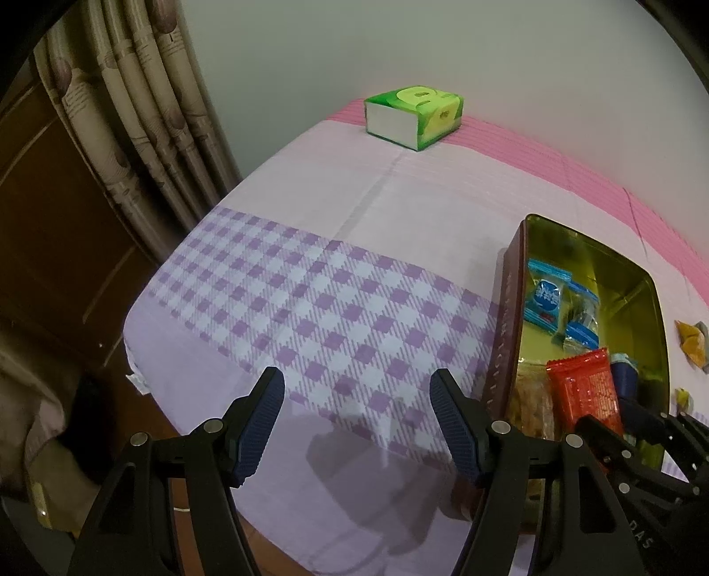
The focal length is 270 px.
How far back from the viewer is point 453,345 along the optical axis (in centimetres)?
18.6

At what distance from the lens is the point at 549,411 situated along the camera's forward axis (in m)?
0.135

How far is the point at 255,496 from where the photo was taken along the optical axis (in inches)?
5.52

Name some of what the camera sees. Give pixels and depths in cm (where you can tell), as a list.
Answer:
- red packet [581,390]: 12.9 cm
- green tissue pack [414,115]: 28.0 cm
- tin [510,274]

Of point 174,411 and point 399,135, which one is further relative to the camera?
point 399,135

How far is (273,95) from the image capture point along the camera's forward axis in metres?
0.526

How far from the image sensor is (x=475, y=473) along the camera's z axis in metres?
0.061

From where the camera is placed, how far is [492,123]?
14.77 inches

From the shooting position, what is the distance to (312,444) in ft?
0.520

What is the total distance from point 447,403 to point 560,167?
450mm

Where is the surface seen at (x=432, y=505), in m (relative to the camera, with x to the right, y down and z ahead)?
(0.049, 0.131, 0.132)

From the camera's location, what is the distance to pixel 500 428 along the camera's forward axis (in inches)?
2.76

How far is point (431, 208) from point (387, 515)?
268mm

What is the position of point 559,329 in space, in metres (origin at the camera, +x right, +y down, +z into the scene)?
(0.173, 0.026, 0.183)

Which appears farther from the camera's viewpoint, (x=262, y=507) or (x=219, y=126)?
(x=219, y=126)

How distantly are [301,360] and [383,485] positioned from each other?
104 millimetres

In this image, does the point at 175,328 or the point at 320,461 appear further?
the point at 175,328

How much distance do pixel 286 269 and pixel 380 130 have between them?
10.02 inches
